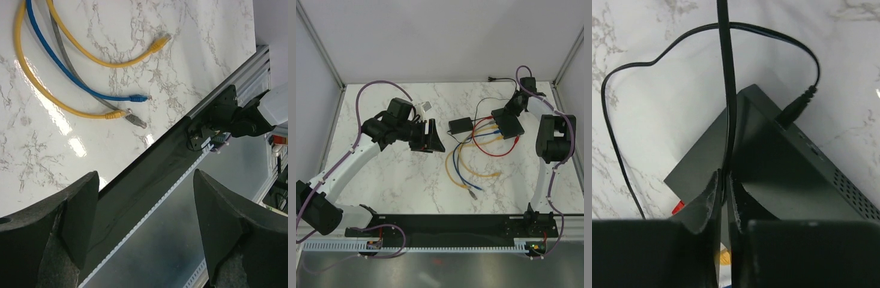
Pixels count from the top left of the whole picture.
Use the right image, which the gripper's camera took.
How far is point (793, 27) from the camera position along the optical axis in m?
0.13

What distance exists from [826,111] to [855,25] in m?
0.05

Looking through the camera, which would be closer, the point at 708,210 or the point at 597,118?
the point at 708,210

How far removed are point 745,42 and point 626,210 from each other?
0.23 metres

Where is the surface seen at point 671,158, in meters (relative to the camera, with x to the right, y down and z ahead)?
(-0.056, 0.012, 0.203)

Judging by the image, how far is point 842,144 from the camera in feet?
0.46

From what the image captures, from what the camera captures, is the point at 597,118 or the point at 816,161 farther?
the point at 597,118

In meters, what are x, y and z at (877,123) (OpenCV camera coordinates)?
(0.077, -0.011, 0.130)

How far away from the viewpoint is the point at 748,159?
141mm

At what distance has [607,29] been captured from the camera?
0.588 ft

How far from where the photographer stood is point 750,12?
5.26 inches

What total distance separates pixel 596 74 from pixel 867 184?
0.23 metres

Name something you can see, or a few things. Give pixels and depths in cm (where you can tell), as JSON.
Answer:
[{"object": "switch", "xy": [788, 174], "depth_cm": 13.5}, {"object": "thin black cord", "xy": [730, 90]}]

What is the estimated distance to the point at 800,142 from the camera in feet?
0.44

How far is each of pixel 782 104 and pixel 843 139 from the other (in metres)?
0.04

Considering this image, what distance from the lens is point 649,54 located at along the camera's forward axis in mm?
172

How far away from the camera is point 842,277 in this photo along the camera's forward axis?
1.16 inches

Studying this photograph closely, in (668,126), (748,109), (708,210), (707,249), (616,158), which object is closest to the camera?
(707,249)
